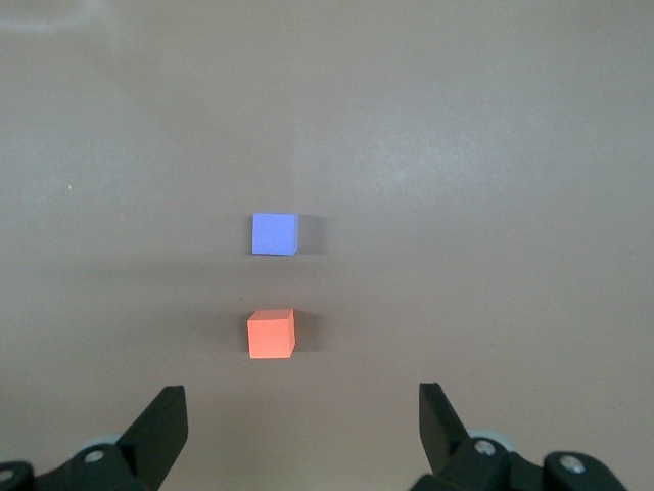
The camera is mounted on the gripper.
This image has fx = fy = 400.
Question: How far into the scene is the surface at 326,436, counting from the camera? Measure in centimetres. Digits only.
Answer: 68.3

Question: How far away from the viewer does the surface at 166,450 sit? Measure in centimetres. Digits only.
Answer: 13.3

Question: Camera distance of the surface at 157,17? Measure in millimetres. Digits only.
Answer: 613

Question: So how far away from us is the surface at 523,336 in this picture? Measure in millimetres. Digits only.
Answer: 644

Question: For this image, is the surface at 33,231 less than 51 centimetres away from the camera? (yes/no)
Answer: no

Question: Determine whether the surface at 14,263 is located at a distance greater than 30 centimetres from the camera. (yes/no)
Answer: yes

